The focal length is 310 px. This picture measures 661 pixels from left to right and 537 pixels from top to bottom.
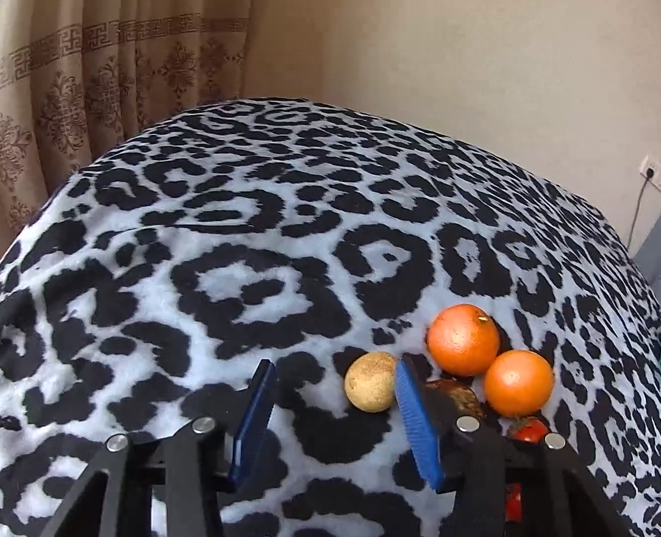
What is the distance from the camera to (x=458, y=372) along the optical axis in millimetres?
143

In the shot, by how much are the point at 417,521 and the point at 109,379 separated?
6.24 inches

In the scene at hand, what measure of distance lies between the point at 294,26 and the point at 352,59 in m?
0.227

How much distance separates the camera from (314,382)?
0.137 m

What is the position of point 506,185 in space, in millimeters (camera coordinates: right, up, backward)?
(237, 116, -354)

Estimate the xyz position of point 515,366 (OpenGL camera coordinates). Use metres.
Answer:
(0.094, -0.048, -0.128)

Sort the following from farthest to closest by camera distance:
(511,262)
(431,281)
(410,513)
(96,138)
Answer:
(96,138)
(511,262)
(431,281)
(410,513)

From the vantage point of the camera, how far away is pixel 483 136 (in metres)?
0.827

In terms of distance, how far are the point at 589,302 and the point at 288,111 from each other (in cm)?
42.0

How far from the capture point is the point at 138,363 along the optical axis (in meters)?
0.123

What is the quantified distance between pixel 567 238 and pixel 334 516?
1.261ft

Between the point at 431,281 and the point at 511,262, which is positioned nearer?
the point at 431,281

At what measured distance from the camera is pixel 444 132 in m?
0.860

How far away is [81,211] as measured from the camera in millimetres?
163

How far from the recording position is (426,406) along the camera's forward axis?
82 millimetres

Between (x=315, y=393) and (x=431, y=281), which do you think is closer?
(x=315, y=393)

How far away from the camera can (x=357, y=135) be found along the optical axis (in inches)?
13.73

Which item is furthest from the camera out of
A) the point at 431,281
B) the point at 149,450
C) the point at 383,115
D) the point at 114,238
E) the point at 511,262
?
the point at 383,115

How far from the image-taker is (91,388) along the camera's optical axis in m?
0.105

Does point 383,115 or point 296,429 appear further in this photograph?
point 383,115

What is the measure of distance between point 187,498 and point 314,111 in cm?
42.7

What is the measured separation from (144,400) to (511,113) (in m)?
1.068

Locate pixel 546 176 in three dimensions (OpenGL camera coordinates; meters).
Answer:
(0.738, 0.330, -0.823)
